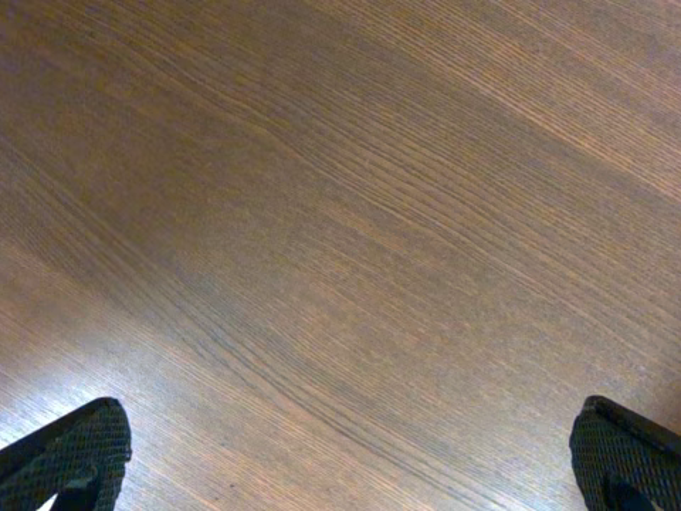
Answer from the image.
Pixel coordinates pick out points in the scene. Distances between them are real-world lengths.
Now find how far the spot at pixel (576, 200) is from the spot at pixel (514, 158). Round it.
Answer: approx 0.05 m
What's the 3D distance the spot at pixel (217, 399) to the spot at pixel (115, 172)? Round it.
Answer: 0.20 m
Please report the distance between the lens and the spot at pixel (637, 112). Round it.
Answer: Estimated at 0.31 m.
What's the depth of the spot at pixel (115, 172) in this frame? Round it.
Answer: About 0.37 m from the camera.
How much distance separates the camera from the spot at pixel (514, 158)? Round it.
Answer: Looks like 0.33 m.
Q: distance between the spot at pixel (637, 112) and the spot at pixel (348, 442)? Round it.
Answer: Close to 0.32 m.
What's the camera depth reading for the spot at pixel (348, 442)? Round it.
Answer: It's roughly 0.35 m from the lens.
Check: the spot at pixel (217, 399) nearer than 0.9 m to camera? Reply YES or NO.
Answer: YES.
